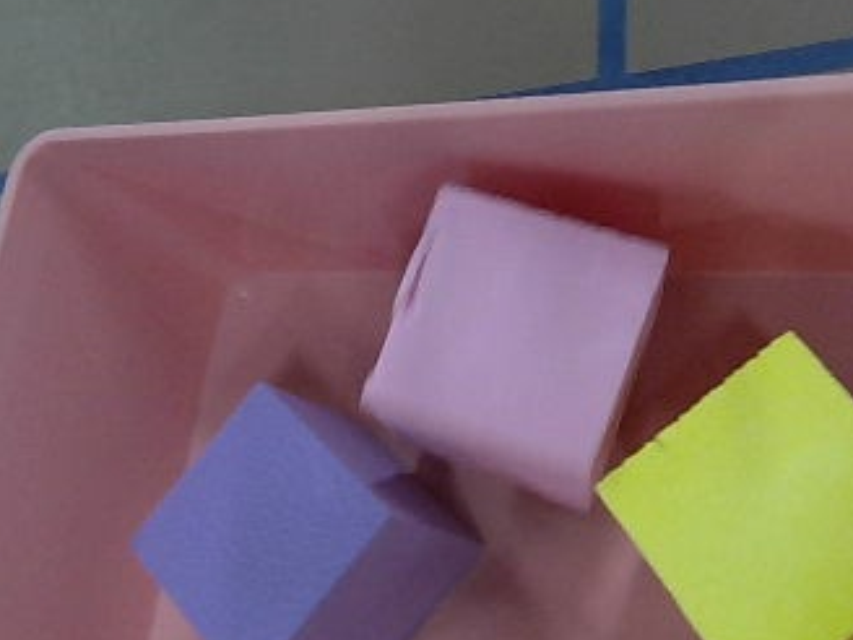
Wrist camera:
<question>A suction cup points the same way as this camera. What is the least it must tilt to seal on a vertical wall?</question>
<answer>63°</answer>
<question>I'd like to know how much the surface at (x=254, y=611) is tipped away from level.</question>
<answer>2°</answer>
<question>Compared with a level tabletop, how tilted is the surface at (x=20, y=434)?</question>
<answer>80°</answer>
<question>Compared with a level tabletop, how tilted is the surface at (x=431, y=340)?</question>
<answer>8°</answer>
